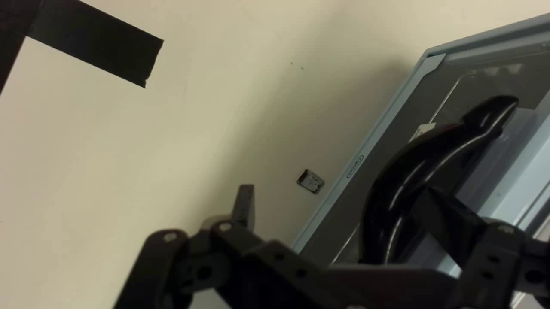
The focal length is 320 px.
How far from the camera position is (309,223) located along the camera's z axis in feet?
0.993

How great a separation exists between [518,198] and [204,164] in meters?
0.265

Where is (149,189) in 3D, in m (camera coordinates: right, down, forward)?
(-0.133, 0.035, 0.331)

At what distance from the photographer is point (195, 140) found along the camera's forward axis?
12.89 inches

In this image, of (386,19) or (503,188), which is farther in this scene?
(386,19)

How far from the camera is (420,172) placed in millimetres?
163

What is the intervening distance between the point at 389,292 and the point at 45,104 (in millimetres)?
346

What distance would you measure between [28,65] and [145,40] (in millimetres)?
111

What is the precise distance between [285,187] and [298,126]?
0.225ft

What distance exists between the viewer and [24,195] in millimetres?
316

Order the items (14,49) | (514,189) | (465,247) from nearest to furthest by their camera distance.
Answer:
(465,247) < (514,189) < (14,49)

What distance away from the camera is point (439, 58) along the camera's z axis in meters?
0.261

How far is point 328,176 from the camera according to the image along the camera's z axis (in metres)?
0.350

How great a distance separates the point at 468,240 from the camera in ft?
0.402

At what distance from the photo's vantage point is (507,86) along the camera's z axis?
0.190 m

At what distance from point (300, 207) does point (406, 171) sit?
0.647ft

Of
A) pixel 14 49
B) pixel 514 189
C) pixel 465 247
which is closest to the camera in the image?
pixel 465 247

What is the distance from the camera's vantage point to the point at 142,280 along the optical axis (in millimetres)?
89

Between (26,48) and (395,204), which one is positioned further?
(26,48)

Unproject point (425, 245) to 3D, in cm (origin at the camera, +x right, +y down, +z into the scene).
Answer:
(7.7, 4.7, 16.3)

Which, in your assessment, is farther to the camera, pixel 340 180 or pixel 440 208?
pixel 340 180

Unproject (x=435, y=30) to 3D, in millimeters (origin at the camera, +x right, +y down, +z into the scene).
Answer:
(170, -134, 338)

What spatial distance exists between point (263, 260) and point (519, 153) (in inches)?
5.43
